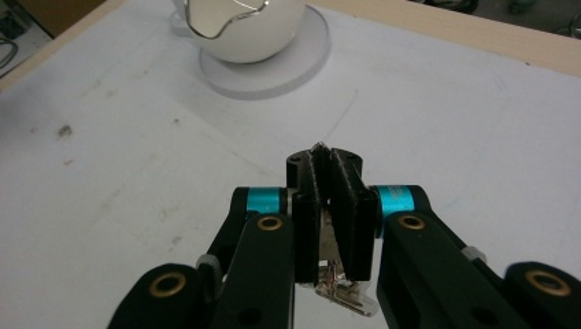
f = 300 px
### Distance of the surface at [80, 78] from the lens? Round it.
43 cm

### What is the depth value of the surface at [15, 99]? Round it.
44 cm

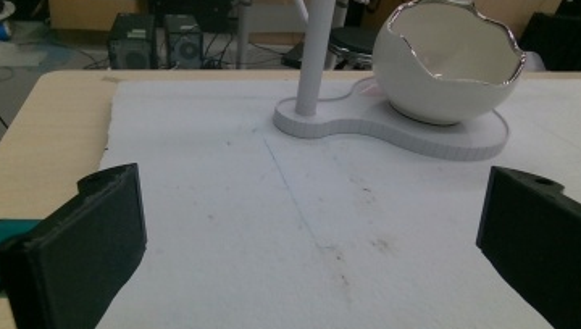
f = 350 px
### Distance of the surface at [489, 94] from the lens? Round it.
31 cm

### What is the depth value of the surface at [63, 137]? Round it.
31 cm

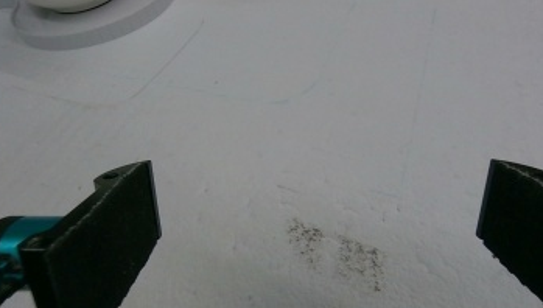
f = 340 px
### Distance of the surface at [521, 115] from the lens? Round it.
21 cm

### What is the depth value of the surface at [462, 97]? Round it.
22 cm

